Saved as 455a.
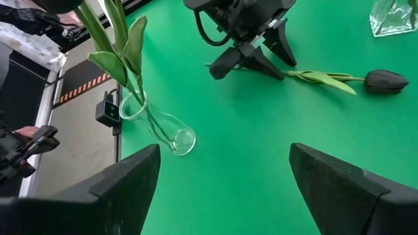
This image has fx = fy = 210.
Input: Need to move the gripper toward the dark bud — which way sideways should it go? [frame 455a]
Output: right
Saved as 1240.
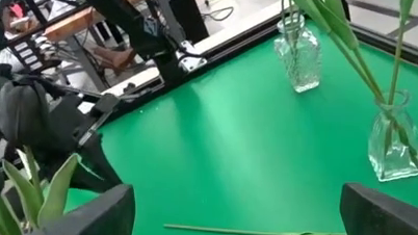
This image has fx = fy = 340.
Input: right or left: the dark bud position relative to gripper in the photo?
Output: left
